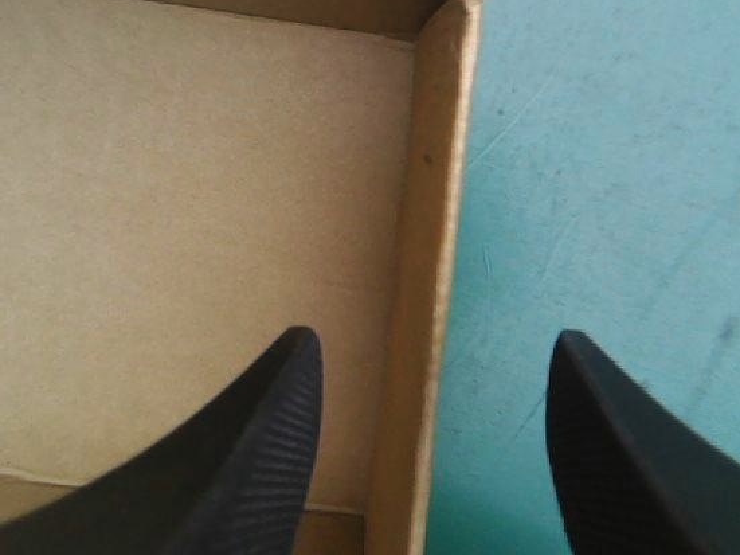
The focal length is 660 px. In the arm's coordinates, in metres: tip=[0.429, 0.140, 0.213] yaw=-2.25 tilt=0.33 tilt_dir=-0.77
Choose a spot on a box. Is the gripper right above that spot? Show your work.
Box: pixel (237, 88)
Spot straight below the gripper: (420, 275)
Offset right in the picture ≈ -0.067 m
Offset up in the picture ≈ 0.068 m
Picture right, in the arm's axes = (cos(yaw), sin(yaw)) = (cos(-2.25), sin(-2.25)) = (-0.628, -0.778)
Picture up, in the arm's axes = (-sin(yaw), cos(yaw)) = (0.778, -0.628)
Move = offset right · picture right + offset up · picture up = -0.067 · (-0.628, -0.778) + 0.068 · (0.778, -0.628) = (0.095, 0.009) m
New position = tip + move = (0.429, 0.140) + (0.095, 0.009) = (0.524, 0.149) m
Distance to move = √(0.095² + 0.009²) = 0.095 m
Lined up (within 0.02 m)? 0.095 ≥ 0.02, so no
